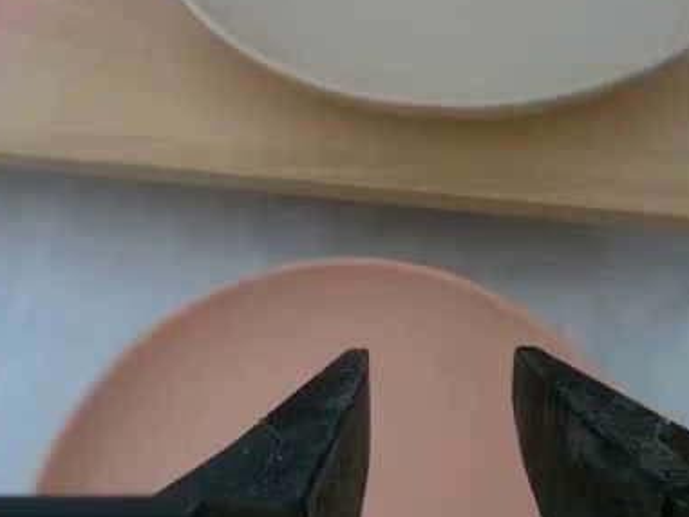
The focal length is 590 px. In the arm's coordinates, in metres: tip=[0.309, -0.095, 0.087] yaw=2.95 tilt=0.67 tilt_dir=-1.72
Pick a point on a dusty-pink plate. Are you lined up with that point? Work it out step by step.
Dusty-pink plate: at (420, 310)
Where the gripper would land if lowered vertically: (428, 423)
Offset right in the image ≈ -0.003 m
Offset up in the image ≈ 0.036 m
Image right, in the arm's axes = (cos(yaw), sin(yaw)) = (cos(2.95), sin(2.95)) = (-0.982, 0.190)
Image up, in the arm's axes = (-sin(yaw), cos(yaw)) = (-0.190, -0.982)
Move = offset right × image right + offset up × image up = -0.003 × (-0.982, 0.190) + 0.036 × (-0.190, -0.982) = (-0.004, -0.036) m
New position = tip + move = (0.309, -0.095) + (-0.004, -0.036) = (0.305, -0.131) m
Length of the move = √((-0.004)² + (-0.036)²) = 0.036 m
Lined up (within 0.02 m)? 0.036 ≥ 0.02, so no
